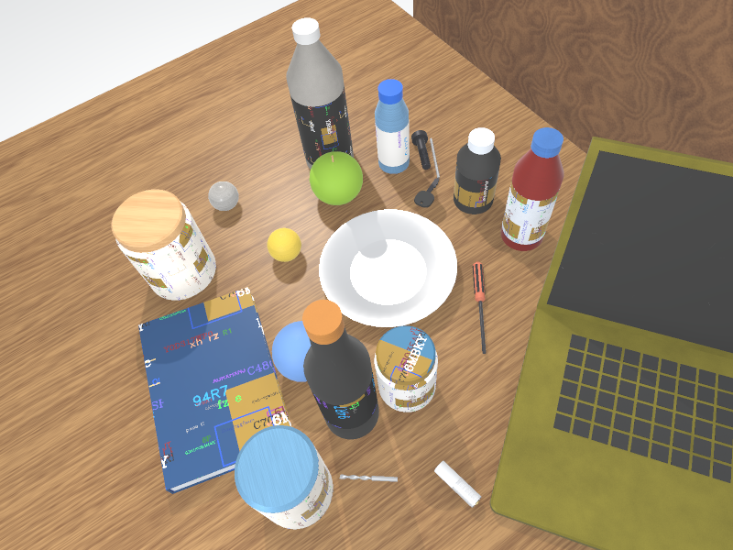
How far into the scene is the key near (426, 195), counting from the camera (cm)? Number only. 76.8
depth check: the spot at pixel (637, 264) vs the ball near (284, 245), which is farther ball near (284, 245)
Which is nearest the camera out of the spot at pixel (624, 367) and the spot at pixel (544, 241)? spot at pixel (624, 367)
